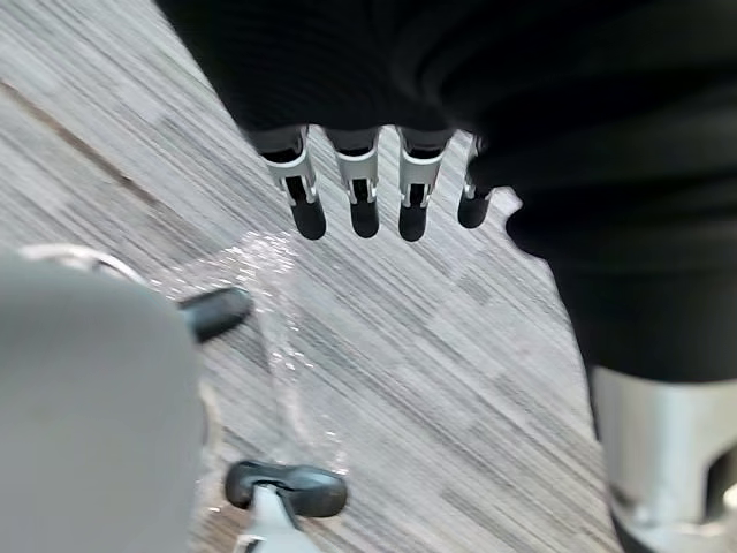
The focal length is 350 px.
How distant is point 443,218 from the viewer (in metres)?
0.57

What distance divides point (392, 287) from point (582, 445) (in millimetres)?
437

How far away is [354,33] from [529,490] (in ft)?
2.31

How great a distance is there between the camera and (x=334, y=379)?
53.8 centimetres

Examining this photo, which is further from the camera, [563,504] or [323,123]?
[563,504]

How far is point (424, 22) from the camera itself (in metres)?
0.05

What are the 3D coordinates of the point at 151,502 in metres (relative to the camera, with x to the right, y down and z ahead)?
(-0.113, 0.107, 0.173)

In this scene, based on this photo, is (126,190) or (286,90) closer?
(286,90)

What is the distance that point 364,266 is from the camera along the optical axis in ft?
1.80

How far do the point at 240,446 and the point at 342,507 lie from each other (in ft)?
0.57

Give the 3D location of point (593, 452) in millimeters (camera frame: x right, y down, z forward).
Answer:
(380, 290, 613)

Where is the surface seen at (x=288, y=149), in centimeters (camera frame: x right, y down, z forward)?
(-3.0, -4.6, 11.7)

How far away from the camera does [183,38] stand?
68 millimetres

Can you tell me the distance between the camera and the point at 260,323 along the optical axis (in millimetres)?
516

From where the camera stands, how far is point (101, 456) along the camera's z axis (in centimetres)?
15.5

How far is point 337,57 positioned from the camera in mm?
63

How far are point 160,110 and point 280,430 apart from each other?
49.5 cm

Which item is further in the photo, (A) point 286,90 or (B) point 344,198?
(B) point 344,198

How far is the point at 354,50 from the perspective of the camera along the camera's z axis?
62 mm

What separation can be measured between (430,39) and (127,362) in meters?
0.20

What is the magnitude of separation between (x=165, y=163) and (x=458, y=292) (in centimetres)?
48.0
